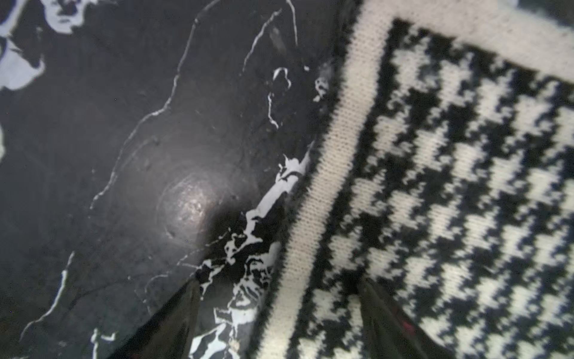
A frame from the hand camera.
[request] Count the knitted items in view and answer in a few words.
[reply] One knitted item
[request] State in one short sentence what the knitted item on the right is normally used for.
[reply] It looks like a scarf, which is normally worn around the neck for warmth.
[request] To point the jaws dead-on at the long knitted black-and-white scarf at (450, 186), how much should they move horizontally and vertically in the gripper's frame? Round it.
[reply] Pointing the fingers straight at the long knitted black-and-white scarf at (450, 186) calls for a shift of 3 in to the right and 2 in up.
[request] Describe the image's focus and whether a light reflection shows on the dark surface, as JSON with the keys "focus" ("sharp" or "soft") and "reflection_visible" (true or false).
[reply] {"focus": "soft", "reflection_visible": true}
